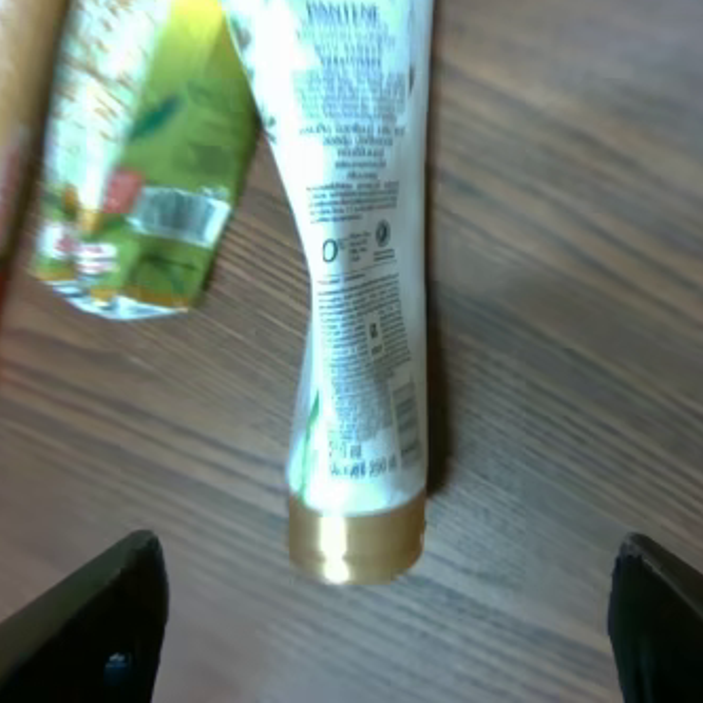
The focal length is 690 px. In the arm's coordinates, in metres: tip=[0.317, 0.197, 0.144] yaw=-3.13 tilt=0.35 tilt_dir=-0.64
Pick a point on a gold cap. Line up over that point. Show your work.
Gold cap: at (351, 547)
Spot straight below the gripper: (506, 332)
Gap right in the picture: about -0.039 m
Gap up in the picture: about -0.060 m
Picture right, in the arm's axes = (cos(yaw), sin(yaw)) = (cos(-3.13), sin(-3.13)) = (-1.000, -0.012)
Picture up, in the arm's axes = (-sin(yaw), cos(yaw)) = (0.012, -1.000)
Move = gap right * picture right + gap up * picture up = -0.039 * (-1.000, -0.012) + (-0.060) * (0.012, -1.000) = (0.038, 0.060) m
Goal = tip + move = (0.317, 0.197) + (0.038, 0.060) = (0.355, 0.257) m
Distance to move = sqrt(0.038^2 + 0.060^2) = 0.071 m
Lined up before moving (within 0.02 m)? 0.071 >= 0.02, so no
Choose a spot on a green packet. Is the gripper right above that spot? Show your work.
Green packet: at (148, 153)
Spot straight below the gripper: (506, 332)
Gap right in the picture: about -0.108 m
Gap up in the picture: about 0.058 m
Picture right, in the arm's axes = (cos(yaw), sin(yaw)) = (cos(-3.13), sin(-3.13)) = (-1.000, -0.012)
Picture up, in the arm's axes = (-sin(yaw), cos(yaw)) = (0.012, -1.000)
Move = gap right * picture right + gap up * picture up = -0.108 * (-1.000, -0.012) + 0.058 * (0.012, -1.000) = (0.109, -0.057) m
Goal = tip + move = (0.317, 0.197) + (0.109, -0.057) = (0.426, 0.140) m
Distance to move = sqrt(0.109^2 + (-0.057)^2) = 0.123 m
Lined up (within 0.02 m)? 0.123 >= 0.02, so no
